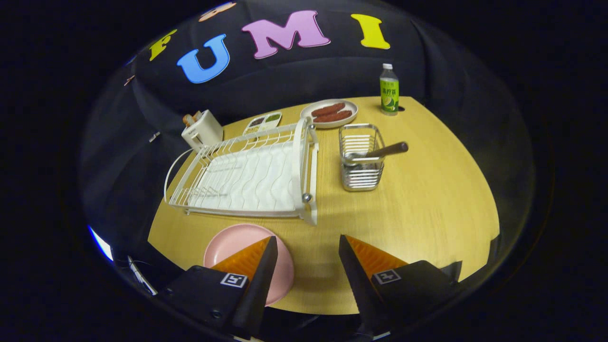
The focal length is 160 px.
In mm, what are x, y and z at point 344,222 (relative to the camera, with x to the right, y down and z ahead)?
(59, 84, 241)

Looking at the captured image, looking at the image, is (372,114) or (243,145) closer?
(372,114)

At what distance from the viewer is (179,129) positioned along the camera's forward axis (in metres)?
0.715

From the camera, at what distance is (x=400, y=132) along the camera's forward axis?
1.166 feet

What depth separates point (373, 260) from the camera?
0.089 m

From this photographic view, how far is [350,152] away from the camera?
308 mm

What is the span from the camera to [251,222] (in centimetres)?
28.6

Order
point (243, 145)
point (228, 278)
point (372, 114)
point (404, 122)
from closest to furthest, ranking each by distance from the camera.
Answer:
point (228, 278), point (404, 122), point (372, 114), point (243, 145)

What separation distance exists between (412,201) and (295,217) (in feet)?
0.696

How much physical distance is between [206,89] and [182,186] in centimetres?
61.1

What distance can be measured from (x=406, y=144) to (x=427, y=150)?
238mm

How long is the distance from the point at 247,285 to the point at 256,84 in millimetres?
796

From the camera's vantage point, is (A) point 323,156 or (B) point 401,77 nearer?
(A) point 323,156

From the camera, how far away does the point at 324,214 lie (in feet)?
0.854

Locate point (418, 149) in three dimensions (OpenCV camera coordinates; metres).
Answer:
(0.264, -0.077, 0.302)

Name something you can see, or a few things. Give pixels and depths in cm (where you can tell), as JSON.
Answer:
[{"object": "pink plate", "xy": [232, 244], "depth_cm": 24.1}, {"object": "wire basket", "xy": [362, 164]}, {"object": "wooden table", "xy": [427, 204], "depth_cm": 21.2}, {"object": "white toaster", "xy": [203, 131], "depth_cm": 46.7}, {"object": "white dish rack", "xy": [247, 178], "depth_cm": 36.6}, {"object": "green-labelled bottle", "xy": [389, 90], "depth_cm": 34.5}]

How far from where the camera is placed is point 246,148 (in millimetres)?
464

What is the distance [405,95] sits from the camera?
60.9cm
